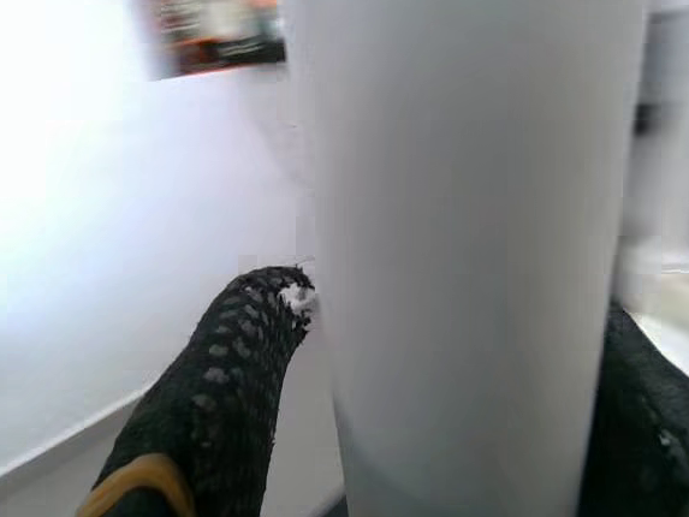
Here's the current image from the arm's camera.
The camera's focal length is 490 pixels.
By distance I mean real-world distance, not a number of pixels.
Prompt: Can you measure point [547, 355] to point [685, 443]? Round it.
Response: ~2 cm

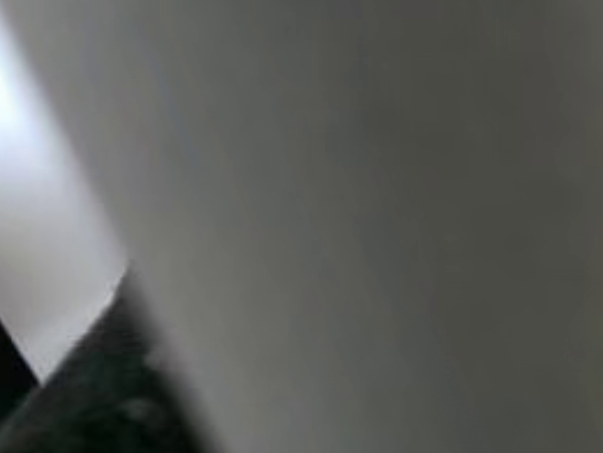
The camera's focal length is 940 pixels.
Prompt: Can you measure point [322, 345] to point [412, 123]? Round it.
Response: ~2 cm

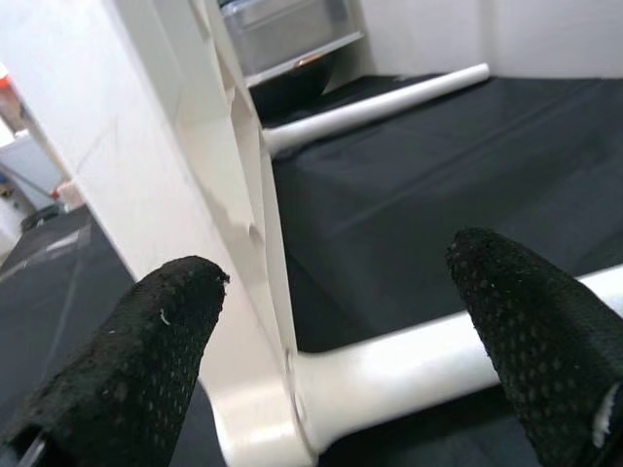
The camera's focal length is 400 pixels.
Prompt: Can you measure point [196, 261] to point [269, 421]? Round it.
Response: ~12 cm

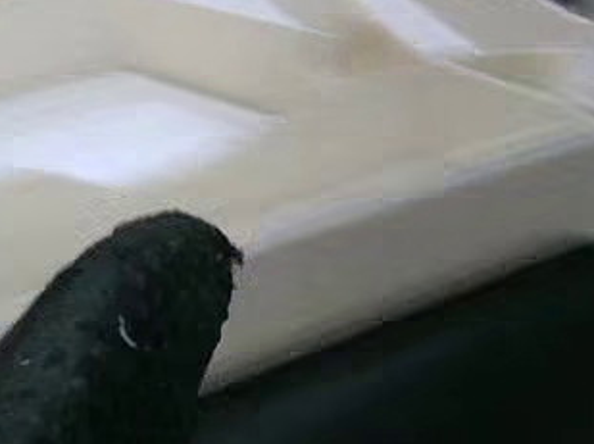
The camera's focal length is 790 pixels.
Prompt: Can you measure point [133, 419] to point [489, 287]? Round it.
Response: ~14 cm

